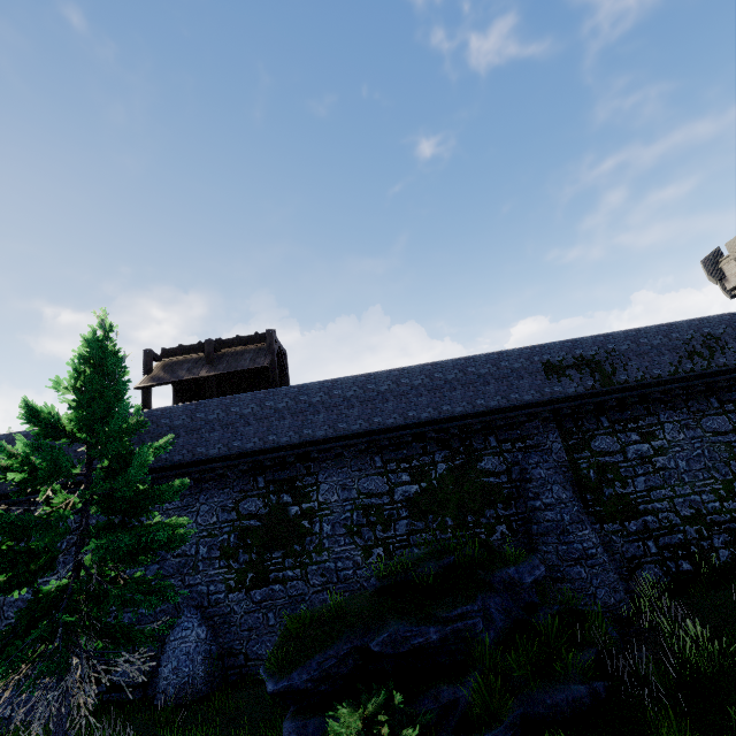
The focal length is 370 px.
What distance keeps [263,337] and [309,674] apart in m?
14.6

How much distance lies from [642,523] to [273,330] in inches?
706

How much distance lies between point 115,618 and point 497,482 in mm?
15782

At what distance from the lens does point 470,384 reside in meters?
16.1

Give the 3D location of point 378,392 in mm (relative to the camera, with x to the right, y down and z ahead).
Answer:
(478, 1081, 16094)

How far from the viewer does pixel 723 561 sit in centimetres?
1420

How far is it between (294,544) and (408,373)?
8.47 m

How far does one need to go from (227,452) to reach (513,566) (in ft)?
37.4

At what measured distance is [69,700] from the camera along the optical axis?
1322 centimetres

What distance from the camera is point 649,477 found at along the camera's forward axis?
50.0 ft

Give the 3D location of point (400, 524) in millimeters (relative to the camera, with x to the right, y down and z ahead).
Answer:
(1323, 6335, 14852)

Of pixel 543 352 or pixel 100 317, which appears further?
pixel 543 352

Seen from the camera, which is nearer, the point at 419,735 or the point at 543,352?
the point at 419,735

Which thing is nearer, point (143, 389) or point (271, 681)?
point (271, 681)

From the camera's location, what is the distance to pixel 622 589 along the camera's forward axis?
12.8 meters

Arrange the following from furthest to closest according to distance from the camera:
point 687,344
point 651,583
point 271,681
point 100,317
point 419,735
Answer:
1. point 687,344
2. point 651,583
3. point 100,317
4. point 271,681
5. point 419,735

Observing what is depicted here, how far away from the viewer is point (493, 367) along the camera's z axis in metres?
16.4

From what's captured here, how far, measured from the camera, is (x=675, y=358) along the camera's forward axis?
1633 centimetres

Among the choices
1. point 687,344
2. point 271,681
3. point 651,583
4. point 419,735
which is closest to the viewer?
point 419,735

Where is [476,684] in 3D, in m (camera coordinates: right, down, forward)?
(2.30, 6.71, 7.79)

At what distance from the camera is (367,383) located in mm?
16234

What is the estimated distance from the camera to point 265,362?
55.4 ft

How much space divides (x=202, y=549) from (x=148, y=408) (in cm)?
680
